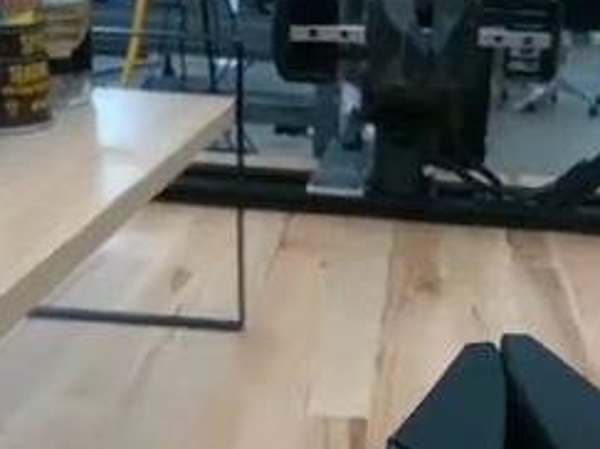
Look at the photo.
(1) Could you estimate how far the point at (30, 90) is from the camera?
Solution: 38.0 cm
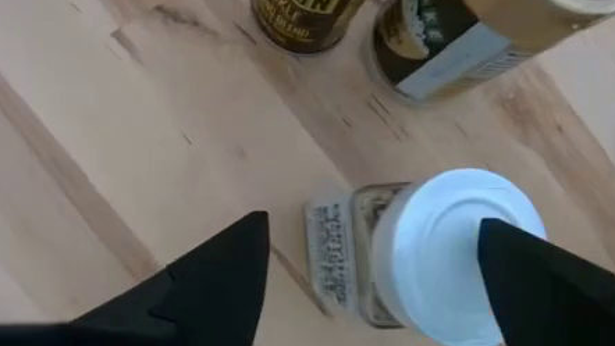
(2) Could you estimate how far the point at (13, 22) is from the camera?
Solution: 19.7 cm
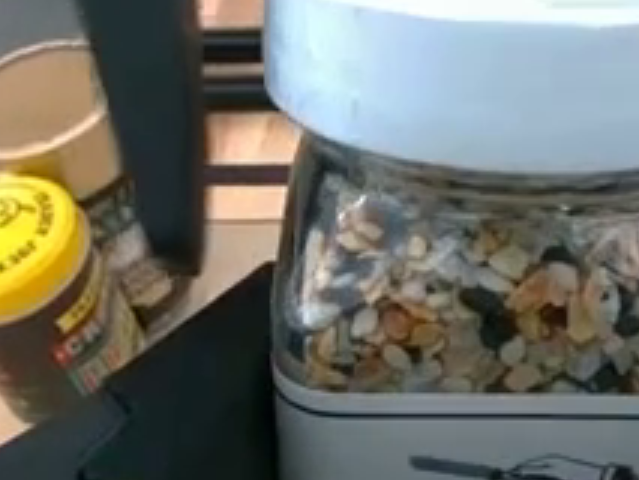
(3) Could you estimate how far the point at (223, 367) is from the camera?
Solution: 7.8 cm
